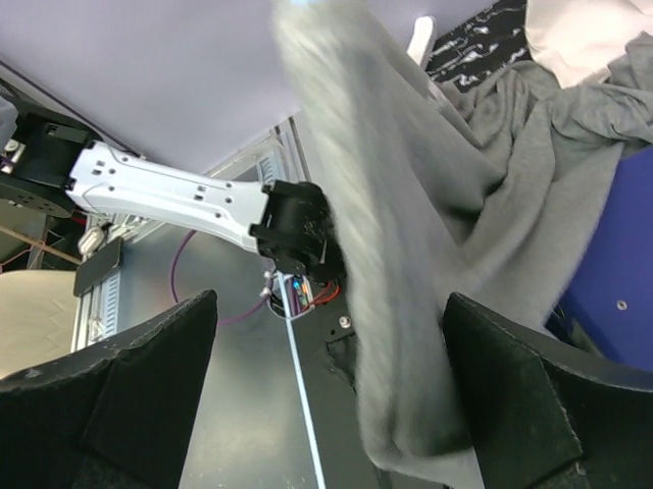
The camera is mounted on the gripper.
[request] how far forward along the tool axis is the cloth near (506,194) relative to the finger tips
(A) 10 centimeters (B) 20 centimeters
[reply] (B) 20 centimeters
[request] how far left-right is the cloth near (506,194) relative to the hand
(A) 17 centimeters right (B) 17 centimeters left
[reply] (A) 17 centimeters right
